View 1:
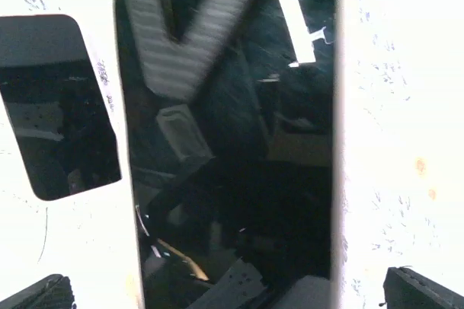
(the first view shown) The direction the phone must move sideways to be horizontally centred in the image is right.
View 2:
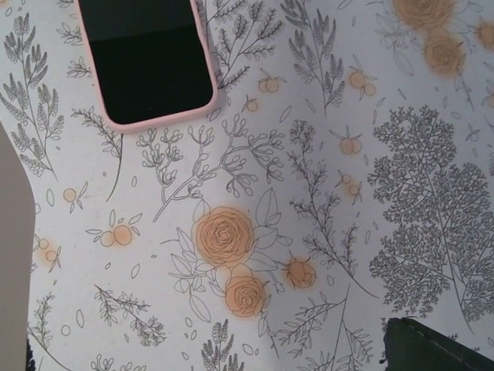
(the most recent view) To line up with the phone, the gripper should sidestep left.
